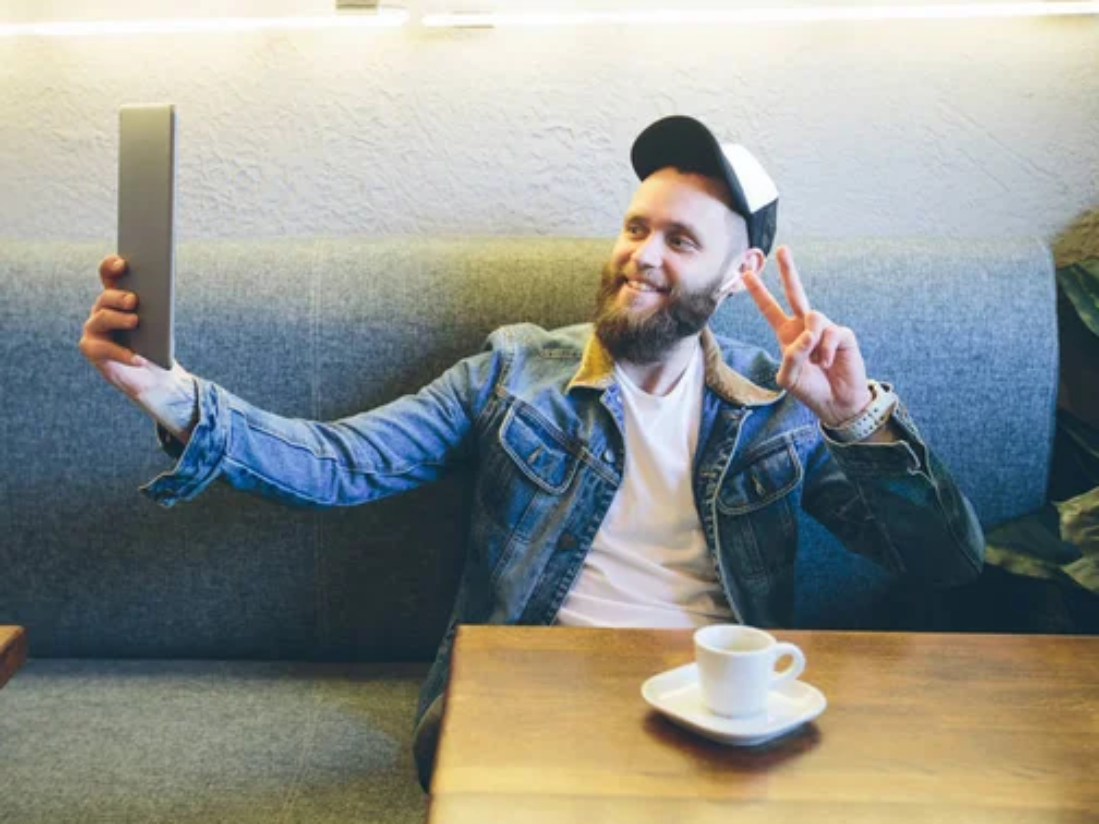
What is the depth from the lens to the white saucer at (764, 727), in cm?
96.7
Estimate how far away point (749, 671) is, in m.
0.942
